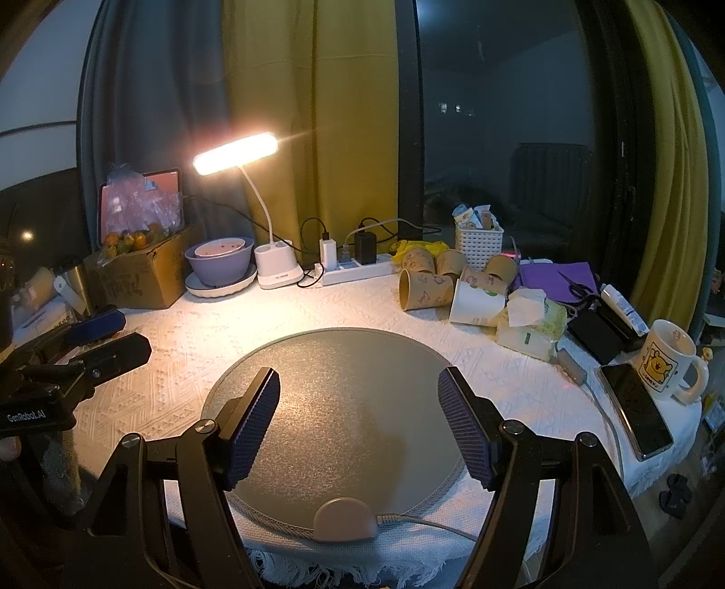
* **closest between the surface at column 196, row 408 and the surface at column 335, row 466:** the surface at column 335, row 466
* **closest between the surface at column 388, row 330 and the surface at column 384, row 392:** the surface at column 384, row 392
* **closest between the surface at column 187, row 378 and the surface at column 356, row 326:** the surface at column 187, row 378
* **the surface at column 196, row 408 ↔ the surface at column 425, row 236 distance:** 24.6 inches
